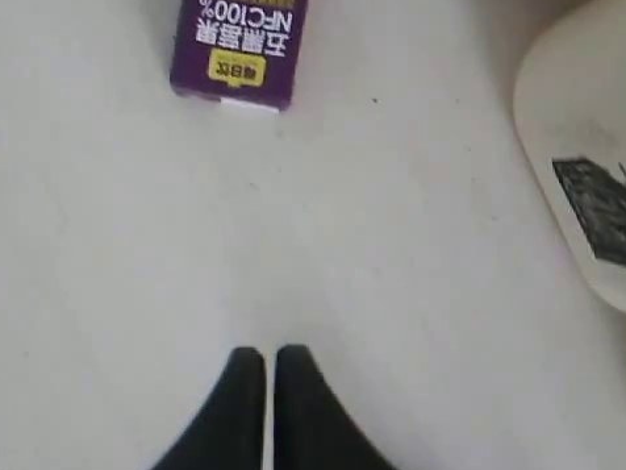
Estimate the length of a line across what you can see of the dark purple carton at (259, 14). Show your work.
Actual size ≈ 4.9 cm
Endpoints: (182, 1), (304, 22)
Size in pixels = √((304 − 182)² + (22 − 1)²) = 124 px
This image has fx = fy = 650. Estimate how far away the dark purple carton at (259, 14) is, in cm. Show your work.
Distance = focal length × actual size ÷ size in pixels = 650 × 4.9 ÷ 124 = 25.7 cm
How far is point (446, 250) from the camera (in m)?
0.31
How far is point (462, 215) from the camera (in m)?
0.31
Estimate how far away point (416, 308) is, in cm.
30.6
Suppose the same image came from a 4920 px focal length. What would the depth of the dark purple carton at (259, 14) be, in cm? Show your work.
Distance = focal length × actual size ÷ size in pixels = 4920 × 4.9 ÷ 124 = 194.4 cm
